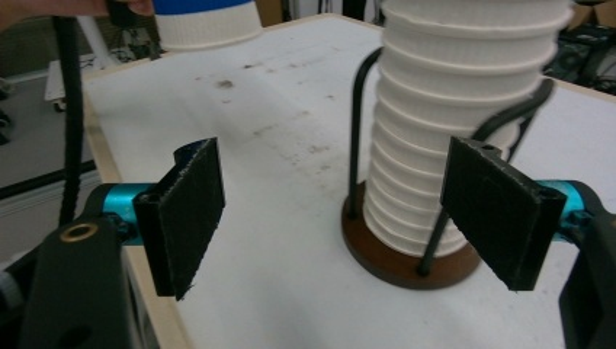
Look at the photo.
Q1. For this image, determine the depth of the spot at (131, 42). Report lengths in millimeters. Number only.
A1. 1862

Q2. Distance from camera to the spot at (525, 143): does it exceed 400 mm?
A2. no

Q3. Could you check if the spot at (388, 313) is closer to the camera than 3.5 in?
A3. no

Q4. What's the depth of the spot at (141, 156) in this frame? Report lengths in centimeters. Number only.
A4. 33.1

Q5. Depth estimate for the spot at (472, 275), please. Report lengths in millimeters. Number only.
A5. 212

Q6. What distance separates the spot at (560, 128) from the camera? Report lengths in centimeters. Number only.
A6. 33.8

